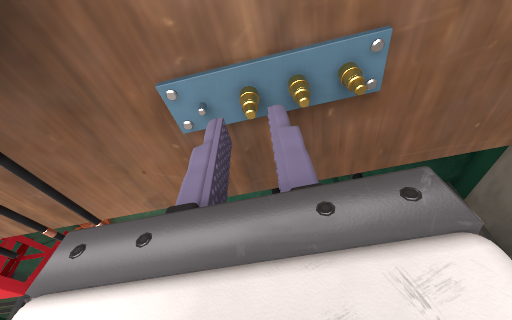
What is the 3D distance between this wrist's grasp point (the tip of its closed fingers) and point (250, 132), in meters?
0.07

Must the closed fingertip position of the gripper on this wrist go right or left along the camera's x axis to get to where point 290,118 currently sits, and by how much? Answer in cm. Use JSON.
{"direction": "right", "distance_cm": 3.6}

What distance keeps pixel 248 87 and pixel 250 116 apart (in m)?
0.03

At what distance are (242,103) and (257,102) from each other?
1.1cm

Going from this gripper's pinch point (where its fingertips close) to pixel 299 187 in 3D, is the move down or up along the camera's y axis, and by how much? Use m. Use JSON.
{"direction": "down", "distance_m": 0.032}

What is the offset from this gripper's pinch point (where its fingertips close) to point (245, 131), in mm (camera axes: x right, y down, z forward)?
(-5, -4, 67)

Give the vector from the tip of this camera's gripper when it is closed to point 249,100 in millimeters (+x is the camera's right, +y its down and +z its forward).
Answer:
(0, -20, 15)

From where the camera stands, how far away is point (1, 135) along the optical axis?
20.2 centimetres

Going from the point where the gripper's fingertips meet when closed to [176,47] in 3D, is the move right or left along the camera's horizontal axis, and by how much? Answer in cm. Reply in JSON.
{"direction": "left", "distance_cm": 5.0}

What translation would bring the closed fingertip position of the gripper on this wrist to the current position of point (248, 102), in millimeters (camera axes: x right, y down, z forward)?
(-1, -18, 15)

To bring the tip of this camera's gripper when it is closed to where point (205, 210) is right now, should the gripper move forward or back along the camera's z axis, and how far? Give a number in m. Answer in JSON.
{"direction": "back", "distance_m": 0.083}

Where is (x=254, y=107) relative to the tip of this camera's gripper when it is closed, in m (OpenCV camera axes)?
(0.004, -0.015, 0.015)

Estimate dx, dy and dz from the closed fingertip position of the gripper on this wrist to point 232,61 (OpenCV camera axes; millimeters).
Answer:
(-12, -49, 18)

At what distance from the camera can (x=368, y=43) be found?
0.524ft

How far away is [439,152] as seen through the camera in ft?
0.85

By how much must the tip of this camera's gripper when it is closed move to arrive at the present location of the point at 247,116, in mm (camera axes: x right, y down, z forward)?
(-1, -8, 14)

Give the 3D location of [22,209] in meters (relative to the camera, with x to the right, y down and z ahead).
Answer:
(-0.285, 0.060, 0.284)

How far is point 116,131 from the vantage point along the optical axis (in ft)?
0.68

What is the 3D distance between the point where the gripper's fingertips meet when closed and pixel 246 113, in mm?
16
